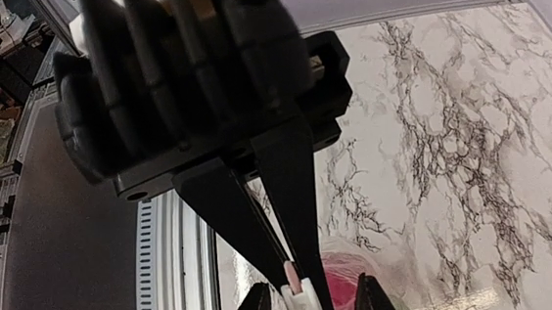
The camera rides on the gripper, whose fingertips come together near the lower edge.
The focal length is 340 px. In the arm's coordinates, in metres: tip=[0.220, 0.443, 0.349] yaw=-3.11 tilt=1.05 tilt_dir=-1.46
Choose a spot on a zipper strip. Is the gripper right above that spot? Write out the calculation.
Zipper strip: pixel (292, 273)
Going straight down, the gripper lands at: (316, 301)
Error right in the picture ~ -0.008 m
Error up in the picture ~ 0.009 m
Picture right, in the arm's axes = (cos(yaw), sin(yaw)) = (cos(-3.11), sin(-3.11)) = (-1.000, -0.032)
Picture up, in the arm's axes = (-sin(yaw), cos(yaw)) = (0.032, -1.000)
Move = error right * picture right + error up * picture up = -0.008 * (-1.000, -0.032) + 0.009 * (0.032, -1.000) = (0.008, -0.009) m
Target = tip + move = (0.220, 0.443) + (0.008, -0.009) = (0.228, 0.434) m
Length of the move = sqrt(0.008**2 + (-0.009)**2) = 0.012 m
Lined up (within 0.02 m)? 0.012 < 0.02, so yes
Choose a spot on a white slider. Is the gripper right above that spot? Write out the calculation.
White slider: pixel (305, 307)
Going straight down, the gripper lands at: (316, 301)
Error right in the picture ~ -0.004 m
Error up in the picture ~ -0.003 m
Picture right, in the arm's axes = (cos(yaw), sin(yaw)) = (cos(-3.11), sin(-3.11)) = (-1.000, -0.032)
Picture up, in the arm's axes = (-sin(yaw), cos(yaw)) = (0.032, -1.000)
Move = error right * picture right + error up * picture up = -0.004 * (-1.000, -0.032) + (-0.003) * (0.032, -1.000) = (0.004, 0.003) m
Target = tip + move = (0.220, 0.443) + (0.004, 0.003) = (0.224, 0.446) m
Length of the move = sqrt(0.004**2 + 0.003**2) = 0.005 m
Lined up (within 0.02 m)? 0.005 < 0.02, so yes
